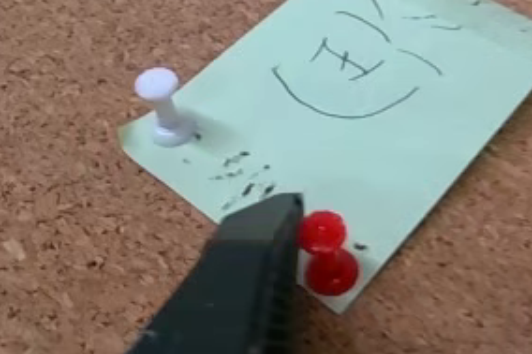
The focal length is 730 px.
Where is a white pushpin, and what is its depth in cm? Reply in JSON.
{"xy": [158, 85], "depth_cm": 11.4}
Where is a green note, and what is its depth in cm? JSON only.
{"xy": [356, 102], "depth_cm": 12.8}
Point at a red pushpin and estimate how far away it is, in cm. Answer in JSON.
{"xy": [332, 272], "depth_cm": 10.3}
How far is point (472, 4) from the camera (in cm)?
14.6
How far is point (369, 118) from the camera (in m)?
0.125
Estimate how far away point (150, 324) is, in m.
0.078
